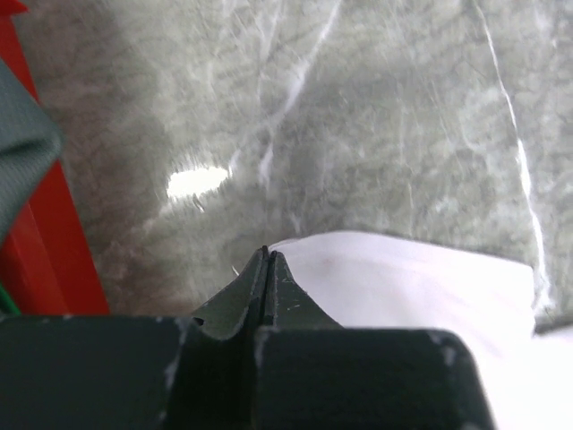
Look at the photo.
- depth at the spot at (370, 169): 18.3 cm
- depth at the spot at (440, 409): 2.9 cm
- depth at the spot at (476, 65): 18.1 cm
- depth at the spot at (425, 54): 17.7 cm
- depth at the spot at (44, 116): 9.0 cm
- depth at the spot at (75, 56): 16.0 cm
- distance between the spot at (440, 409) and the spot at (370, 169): 16.3 cm
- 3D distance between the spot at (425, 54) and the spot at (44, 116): 17.0 cm
